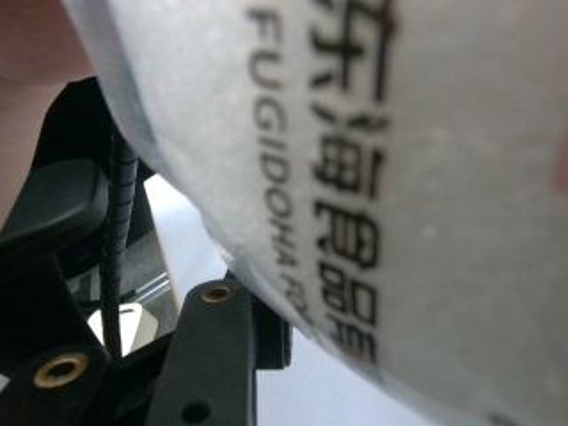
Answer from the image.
If I drew a straight line from the point at (x=267, y=325) to the point at (x=59, y=247), how long would it be? I need it in cm.
Answer:
20.9
If I drew a straight line from the point at (x=86, y=256) to the point at (x=160, y=238), how long would it be? I need it in cm.
Answer:
111.1
If I drew a straight line from the point at (x=45, y=291) to the point at (x=302, y=407), how long would it be? I need it in cm.
Answer:
21.0
Which is nearer in depth, the point at (x=267, y=325) or the point at (x=212, y=398)?
Answer:
point at (x=212, y=398)
Which one is deeper in the image, the point at (x=45, y=291) or the point at (x=59, y=247)?
Answer:
point at (x=45, y=291)
Could you estimate how far the point at (x=302, y=407) is from the camera? I need it in cm.
Answer:
19.8
What's the camera's distance to the point at (x=160, y=238)? I need it in cm.
Answer:
34.4
Quick one: depth of the point at (x=86, y=256)? I need it in cm.
Answer:
131.2
